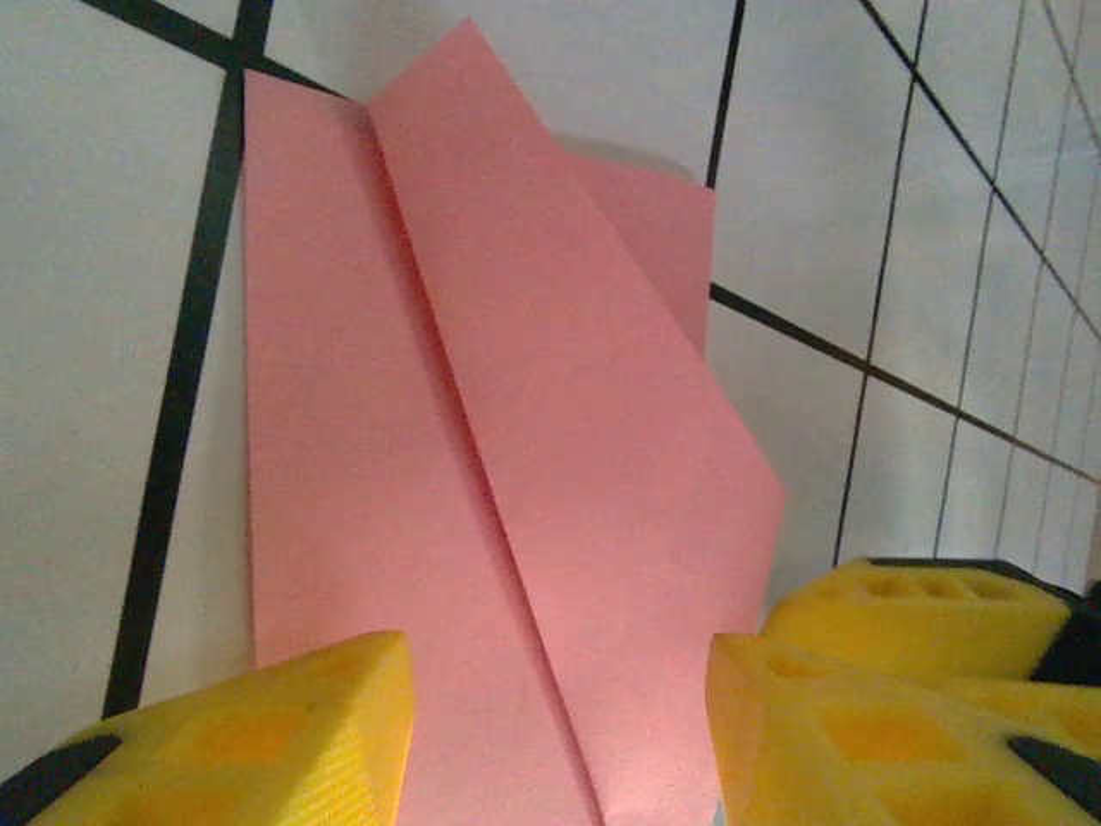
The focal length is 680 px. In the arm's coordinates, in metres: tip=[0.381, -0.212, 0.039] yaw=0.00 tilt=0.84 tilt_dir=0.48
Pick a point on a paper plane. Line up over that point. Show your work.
Paper plane: at (515, 515)
Spot straight below the gripper: (437, 608)
Offset right in the image ≈ 0.016 m
Offset up in the image ≈ 0.013 m
Image right, in the arm's axes = (cos(yaw), sin(yaw)) = (cos(0.00), sin(0.00)) = (1.000, 0.000)
Image up, in the arm's axes = (-sin(yaw), cos(yaw)) = (0.000, 1.000)
Move = offset right × image right + offset up × image up = 0.016 × (1.000, 0.000) + 0.013 × (0.000, 1.000) = (0.016, 0.013) m
Target = tip + move = (0.381, -0.212) + (0.016, 0.013) = (0.397, -0.199) m
Length of the move = √(0.016² + 0.013²) = 0.021 m
Lined up to begin with (within 0.02 m)? 0.021 ≥ 0.02, so no
